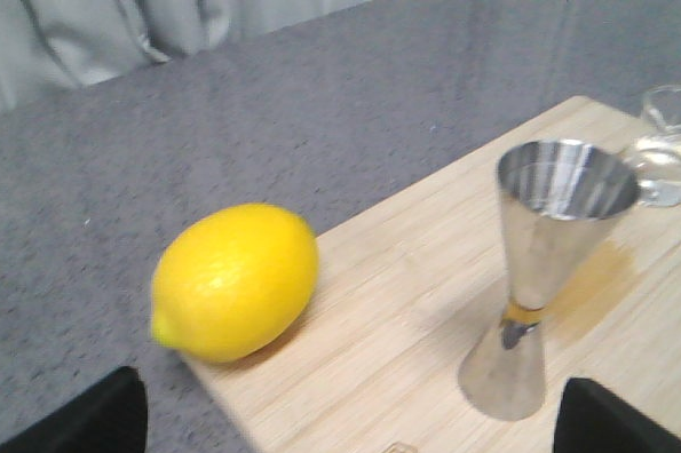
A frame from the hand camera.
**Which edge of the photo, left or right, is the jigger at (565, 191) farther from?**
left

**If the camera rolled a full turn around its lens axis, which side of the image would the jigger at (565, 191) be on, left or right?**
right

**With 12 o'clock as straight ahead, which is closer to the direction of the lemon at (235, 277) for a viewer in front of the camera looking back at it: 9 o'clock or 3 o'clock?**
3 o'clock

